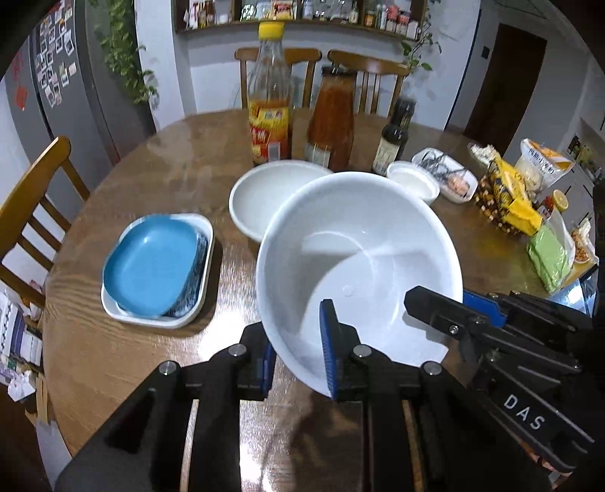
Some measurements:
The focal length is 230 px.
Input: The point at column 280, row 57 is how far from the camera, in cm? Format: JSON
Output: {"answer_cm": 22.1}
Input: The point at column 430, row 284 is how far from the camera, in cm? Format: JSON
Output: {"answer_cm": 13.3}
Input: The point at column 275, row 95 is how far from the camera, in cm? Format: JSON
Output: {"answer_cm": 25.2}
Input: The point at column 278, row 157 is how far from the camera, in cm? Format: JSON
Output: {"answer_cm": 33.0}
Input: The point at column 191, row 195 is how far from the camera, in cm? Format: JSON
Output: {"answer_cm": 34.5}
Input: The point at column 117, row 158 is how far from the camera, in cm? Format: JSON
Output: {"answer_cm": 86.9}
